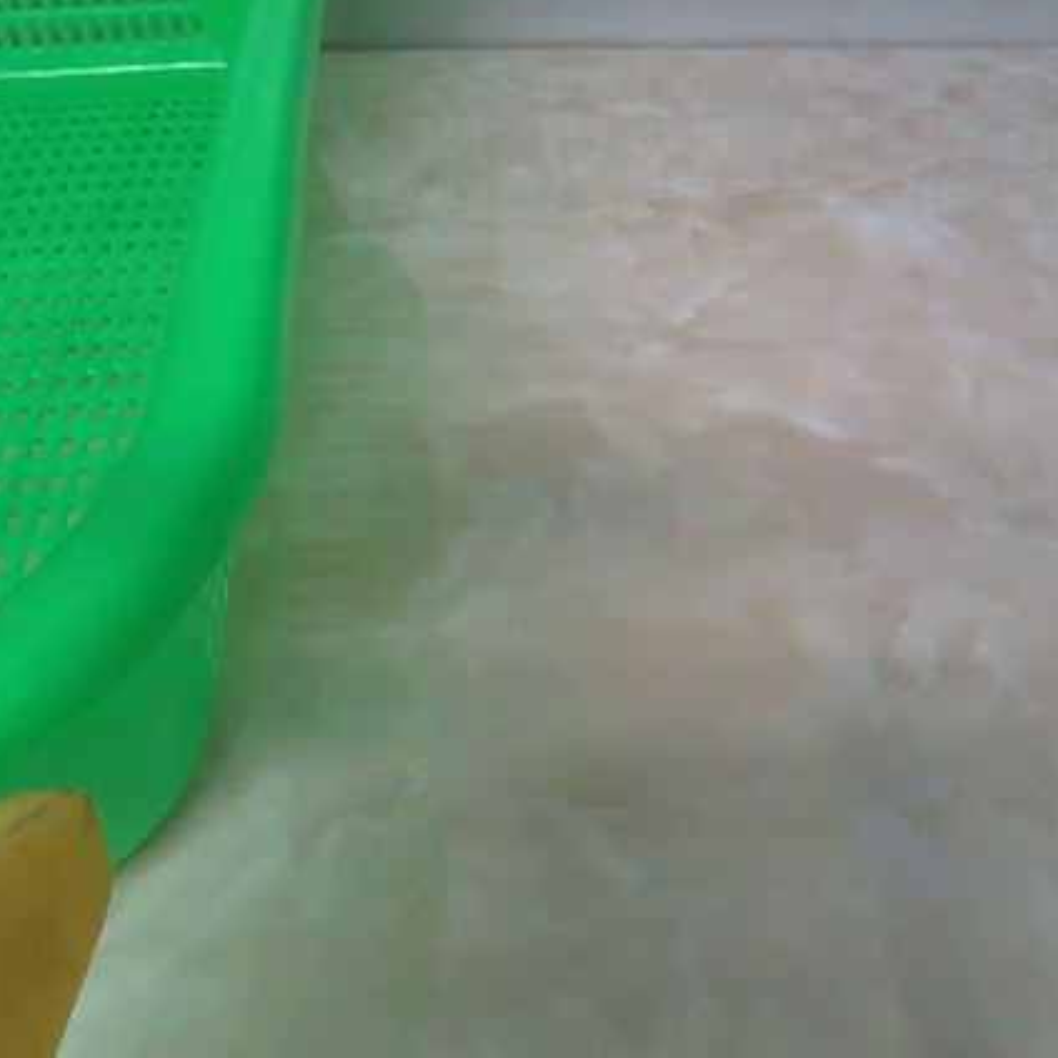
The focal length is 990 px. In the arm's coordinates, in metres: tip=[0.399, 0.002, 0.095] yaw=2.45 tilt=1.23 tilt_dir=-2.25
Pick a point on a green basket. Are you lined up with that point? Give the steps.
Green basket: at (13, 333)
Where the gripper would land if it went straight down: below the image
Offset right in the image ≈ -0.156 m
Offset up in the image ≈ 0.171 m
Image right, in the arm's axes = (cos(yaw), sin(yaw)) = (cos(2.45), sin(2.45)) = (-0.770, 0.638)
Image up, in the arm's axes = (-sin(yaw), cos(yaw)) = (-0.638, -0.770)
Move = offset right · image right + offset up · image up = -0.156 · (-0.770, 0.638) + 0.171 · (-0.638, -0.770) = (0.011, -0.231) m
Target = tip + move = (0.399, 0.002) + (0.011, -0.231) = (0.410, -0.229) m
Length of the move = √(0.011² + (-0.231)²) = 0.231 m
Lined up (within 0.02 m)? 0.231 ≥ 0.02, so no
